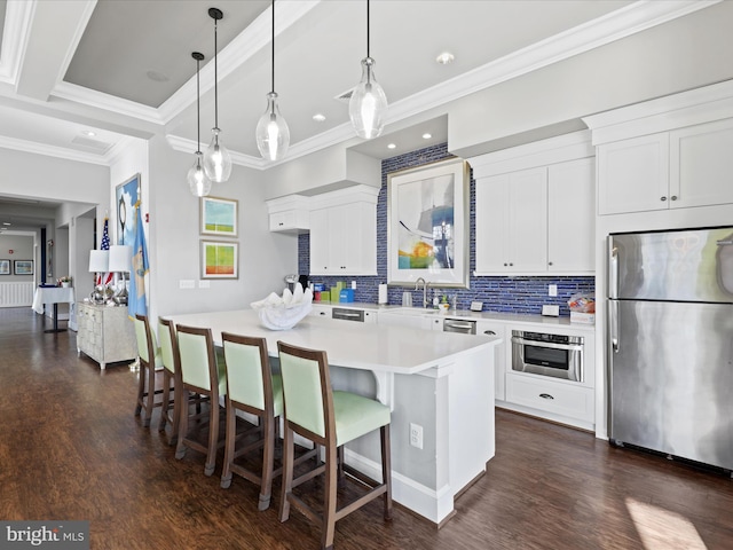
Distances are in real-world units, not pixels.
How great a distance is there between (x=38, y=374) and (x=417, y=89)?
564cm

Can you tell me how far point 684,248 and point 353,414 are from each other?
2327 millimetres

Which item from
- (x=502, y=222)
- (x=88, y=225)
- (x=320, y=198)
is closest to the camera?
(x=502, y=222)

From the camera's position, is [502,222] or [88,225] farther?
[88,225]

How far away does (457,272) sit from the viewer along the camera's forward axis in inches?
168

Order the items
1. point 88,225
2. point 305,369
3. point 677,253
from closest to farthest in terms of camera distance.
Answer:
point 305,369 < point 677,253 < point 88,225

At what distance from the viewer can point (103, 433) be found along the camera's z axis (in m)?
2.97

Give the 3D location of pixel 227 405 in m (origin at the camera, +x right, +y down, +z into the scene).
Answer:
(-0.85, 0.79, 2.30)

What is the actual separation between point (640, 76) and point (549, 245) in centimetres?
138

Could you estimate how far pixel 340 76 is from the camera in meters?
3.37

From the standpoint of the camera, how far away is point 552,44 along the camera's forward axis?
2.85m

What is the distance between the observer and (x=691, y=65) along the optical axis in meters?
2.39

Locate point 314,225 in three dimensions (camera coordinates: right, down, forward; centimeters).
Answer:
(-78, -74, 561)

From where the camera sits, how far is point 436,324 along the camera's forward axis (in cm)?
382

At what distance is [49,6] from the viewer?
2.37m

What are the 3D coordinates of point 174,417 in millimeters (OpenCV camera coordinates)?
(-1414, 1051, 2779)

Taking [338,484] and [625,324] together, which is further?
[625,324]

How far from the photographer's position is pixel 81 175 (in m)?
6.04

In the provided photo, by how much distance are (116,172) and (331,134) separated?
12.6 ft

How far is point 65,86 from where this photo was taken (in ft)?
12.2

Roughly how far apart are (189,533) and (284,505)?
17.9 inches

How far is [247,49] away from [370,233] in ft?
8.60

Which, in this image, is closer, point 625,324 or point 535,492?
point 535,492
